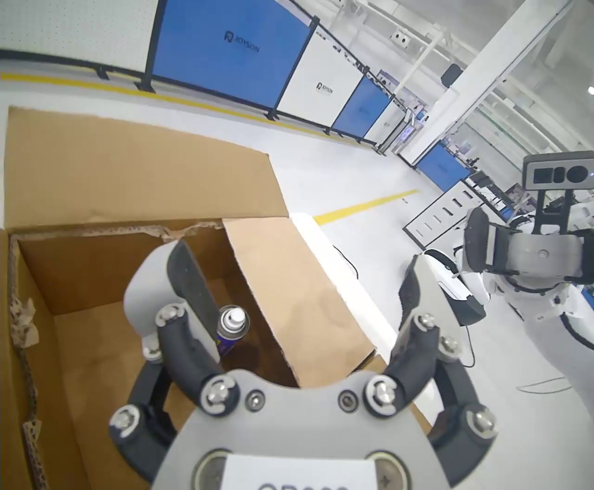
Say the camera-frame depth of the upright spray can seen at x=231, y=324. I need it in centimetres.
The depth is 26.8 cm.

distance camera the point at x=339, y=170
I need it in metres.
I'd say 2.917 m.

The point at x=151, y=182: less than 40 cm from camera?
yes

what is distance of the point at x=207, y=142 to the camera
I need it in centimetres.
Somewhere near 31.0 cm.

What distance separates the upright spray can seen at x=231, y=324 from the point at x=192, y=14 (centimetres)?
The distance is about 234.5 cm.

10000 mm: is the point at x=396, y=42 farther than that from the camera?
no

